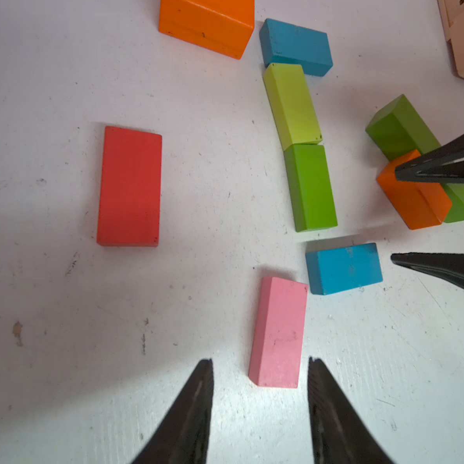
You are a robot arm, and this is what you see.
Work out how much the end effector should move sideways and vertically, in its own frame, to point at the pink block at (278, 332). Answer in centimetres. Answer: 1.2 centimetres right and 4.1 centimetres down
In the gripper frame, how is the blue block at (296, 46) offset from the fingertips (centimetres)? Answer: 3.0 centimetres right, 11.3 centimetres up and 18.5 centimetres forward
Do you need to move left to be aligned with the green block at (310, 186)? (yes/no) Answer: no
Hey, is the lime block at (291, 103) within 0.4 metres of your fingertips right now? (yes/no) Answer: yes
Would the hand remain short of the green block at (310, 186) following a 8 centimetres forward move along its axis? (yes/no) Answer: yes
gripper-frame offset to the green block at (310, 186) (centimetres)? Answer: 3.8 centimetres right, 2.5 centimetres up and 12.1 centimetres forward
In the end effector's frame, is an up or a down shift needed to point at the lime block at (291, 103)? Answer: up
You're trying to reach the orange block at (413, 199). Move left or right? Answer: right
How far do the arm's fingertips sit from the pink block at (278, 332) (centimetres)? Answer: 6.9 centimetres
